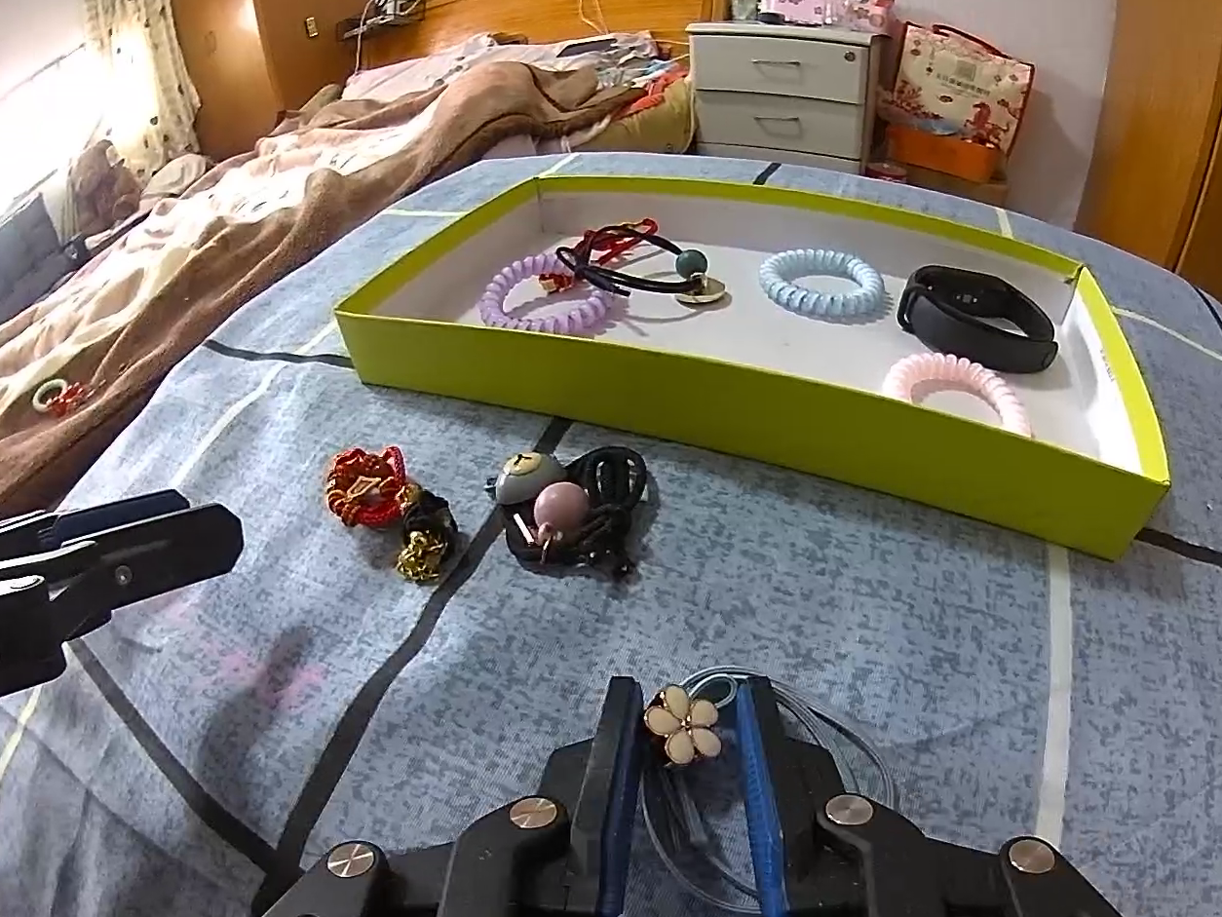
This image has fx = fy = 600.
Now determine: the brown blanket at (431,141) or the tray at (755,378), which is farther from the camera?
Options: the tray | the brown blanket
the brown blanket
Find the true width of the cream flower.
1.2 cm.
